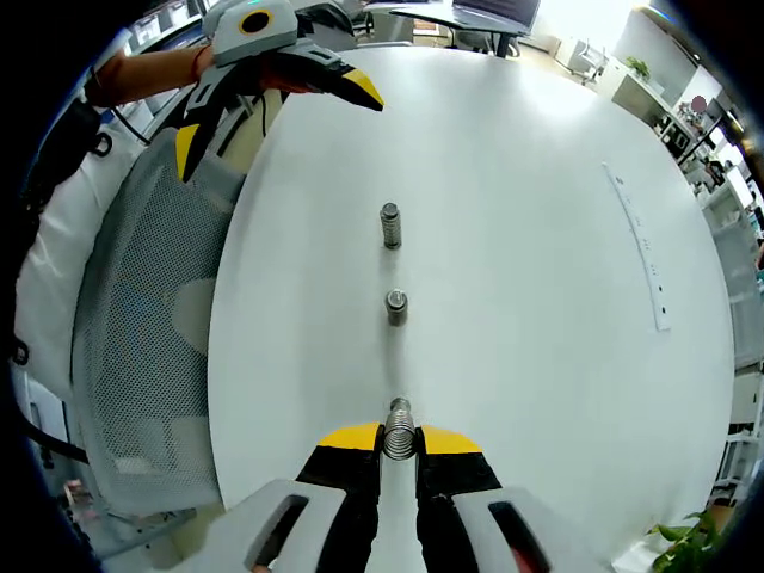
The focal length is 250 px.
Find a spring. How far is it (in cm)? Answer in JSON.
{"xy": [396, 431], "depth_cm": 10.6}
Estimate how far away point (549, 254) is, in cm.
23.2
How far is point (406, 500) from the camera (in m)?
0.180
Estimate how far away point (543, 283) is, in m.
0.225
